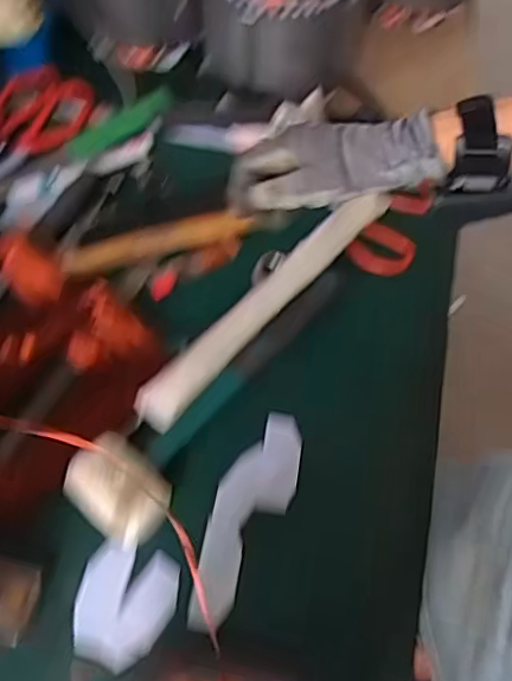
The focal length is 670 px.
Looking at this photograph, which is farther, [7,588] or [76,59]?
[76,59]

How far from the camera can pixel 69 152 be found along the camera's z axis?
2.071 ft

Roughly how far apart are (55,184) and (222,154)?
0.17 metres

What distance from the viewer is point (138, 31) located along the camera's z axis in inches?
26.83

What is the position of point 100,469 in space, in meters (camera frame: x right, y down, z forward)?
(-0.111, 0.092, 0.486)

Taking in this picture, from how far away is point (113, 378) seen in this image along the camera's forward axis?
1.826ft

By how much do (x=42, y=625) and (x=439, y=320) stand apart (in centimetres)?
45.3

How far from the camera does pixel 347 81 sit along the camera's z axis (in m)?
0.69

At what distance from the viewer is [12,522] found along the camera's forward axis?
1.593ft

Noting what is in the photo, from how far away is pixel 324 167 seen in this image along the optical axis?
0.45 m

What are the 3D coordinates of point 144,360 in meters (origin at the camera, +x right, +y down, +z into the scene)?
(-0.092, 0.016, 0.558)

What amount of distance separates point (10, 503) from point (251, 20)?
0.45 m

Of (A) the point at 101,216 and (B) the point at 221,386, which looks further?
(A) the point at 101,216

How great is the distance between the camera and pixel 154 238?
0.62 m

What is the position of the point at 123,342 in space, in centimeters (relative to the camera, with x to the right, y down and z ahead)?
(-10.8, 0.1, 55.3)

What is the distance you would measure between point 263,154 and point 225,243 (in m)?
0.16

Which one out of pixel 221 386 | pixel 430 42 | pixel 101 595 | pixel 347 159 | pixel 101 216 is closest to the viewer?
pixel 347 159

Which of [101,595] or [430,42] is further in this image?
[430,42]

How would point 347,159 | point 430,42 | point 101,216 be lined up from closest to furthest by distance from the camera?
point 347,159 < point 101,216 < point 430,42

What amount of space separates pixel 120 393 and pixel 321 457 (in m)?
0.28

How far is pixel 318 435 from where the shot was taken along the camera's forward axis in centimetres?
75.0

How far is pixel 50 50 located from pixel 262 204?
1.030 feet

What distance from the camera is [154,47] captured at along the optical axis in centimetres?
69.7
